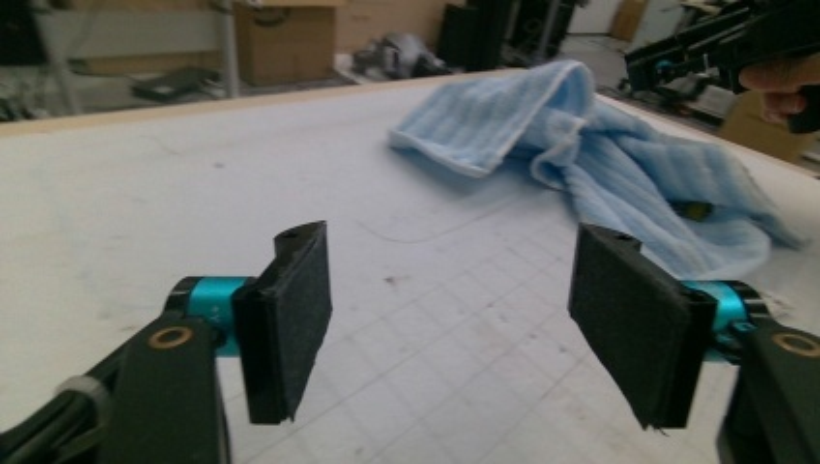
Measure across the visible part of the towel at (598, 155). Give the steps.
True size ≈ 29.6 cm
Endpoints: (446, 86), (797, 247)
Apparent size = √((797 - 446)² + (247 - 86)²) = 386 px
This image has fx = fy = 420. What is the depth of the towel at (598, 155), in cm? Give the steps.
Depth = focal length × true size / apparent size = 420 × 29.6 / 386 = 32.2 cm
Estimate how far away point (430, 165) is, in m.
0.334
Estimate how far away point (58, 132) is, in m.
0.291
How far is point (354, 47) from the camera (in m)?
2.762
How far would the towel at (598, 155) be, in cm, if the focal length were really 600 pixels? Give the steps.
Depth = focal length × true size / apparent size = 600 × 29.6 / 386 = 46.0 cm
